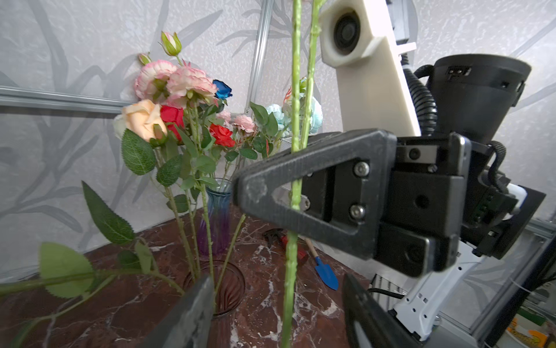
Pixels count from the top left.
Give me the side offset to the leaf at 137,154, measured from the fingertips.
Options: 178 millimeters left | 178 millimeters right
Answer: 178 millimeters left
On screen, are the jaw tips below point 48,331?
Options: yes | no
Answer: no
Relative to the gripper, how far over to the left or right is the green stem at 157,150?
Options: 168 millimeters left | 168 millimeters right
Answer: 168 millimeters left
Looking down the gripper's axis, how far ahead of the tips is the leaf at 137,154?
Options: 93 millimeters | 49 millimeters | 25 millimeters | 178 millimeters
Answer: 178 millimeters
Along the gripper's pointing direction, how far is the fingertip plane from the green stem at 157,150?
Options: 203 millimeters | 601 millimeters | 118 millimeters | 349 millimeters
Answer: 203 millimeters
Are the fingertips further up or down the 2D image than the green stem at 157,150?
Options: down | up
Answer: down
